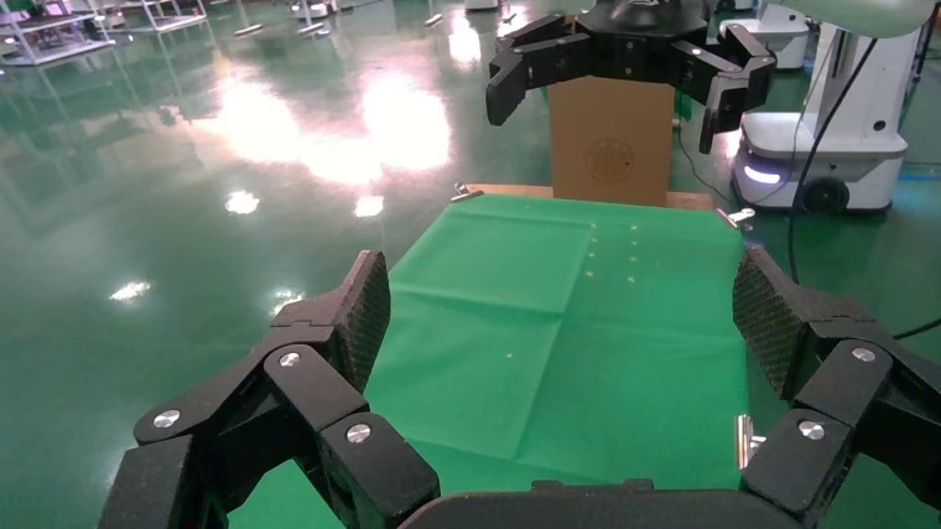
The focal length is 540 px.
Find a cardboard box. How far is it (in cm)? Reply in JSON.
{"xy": [611, 114], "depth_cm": 188.9}
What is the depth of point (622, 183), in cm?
204.8
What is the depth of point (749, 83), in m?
0.272
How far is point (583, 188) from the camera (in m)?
2.083
